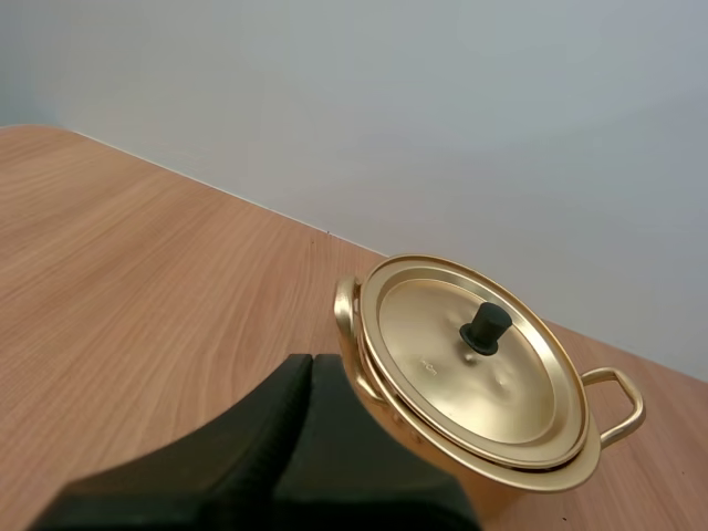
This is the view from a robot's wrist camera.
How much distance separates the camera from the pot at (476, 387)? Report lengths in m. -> 0.248 meters.
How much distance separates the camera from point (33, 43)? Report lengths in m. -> 0.416 meters.
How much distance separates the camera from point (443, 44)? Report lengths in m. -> 0.382 meters.
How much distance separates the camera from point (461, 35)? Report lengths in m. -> 0.377 meters.
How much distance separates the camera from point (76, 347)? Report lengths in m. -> 0.254 meters.
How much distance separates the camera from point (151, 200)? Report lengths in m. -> 0.410 meters.
